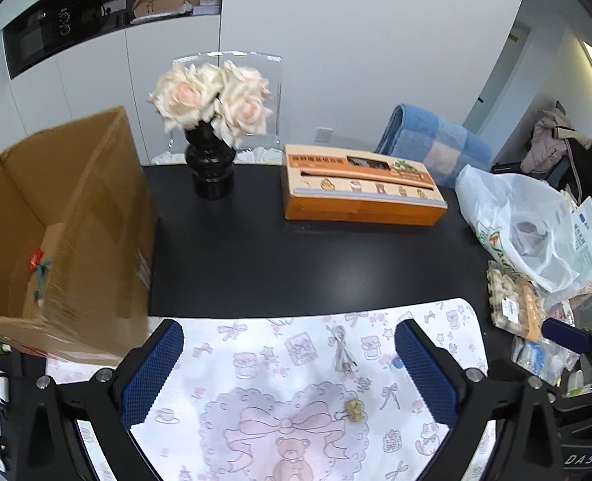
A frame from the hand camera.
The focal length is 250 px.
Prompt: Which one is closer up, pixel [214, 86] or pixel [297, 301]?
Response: pixel [214, 86]

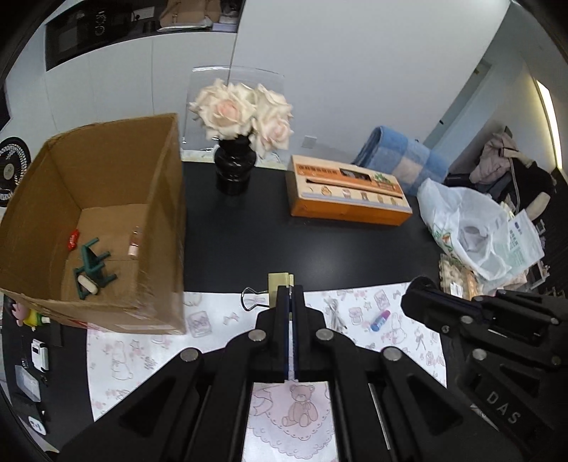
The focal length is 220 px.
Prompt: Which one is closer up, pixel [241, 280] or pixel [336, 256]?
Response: pixel [241, 280]

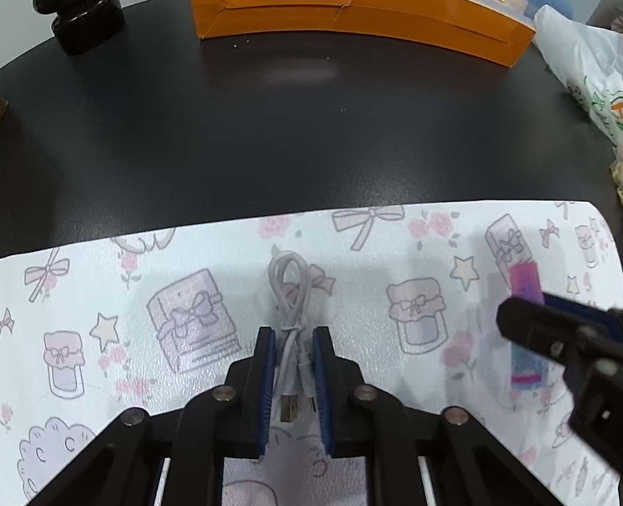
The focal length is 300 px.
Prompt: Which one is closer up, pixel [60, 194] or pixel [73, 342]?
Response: pixel [73, 342]

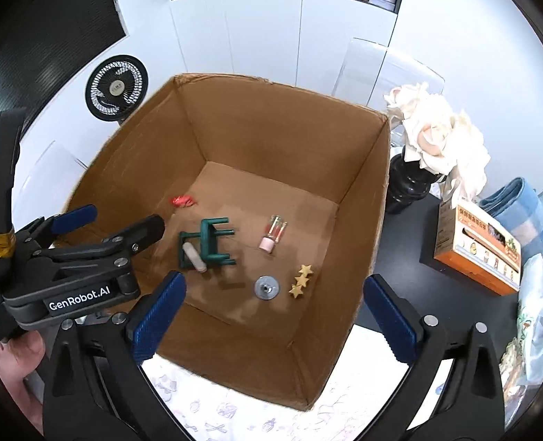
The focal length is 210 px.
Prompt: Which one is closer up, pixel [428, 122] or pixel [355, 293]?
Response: pixel [355, 293]

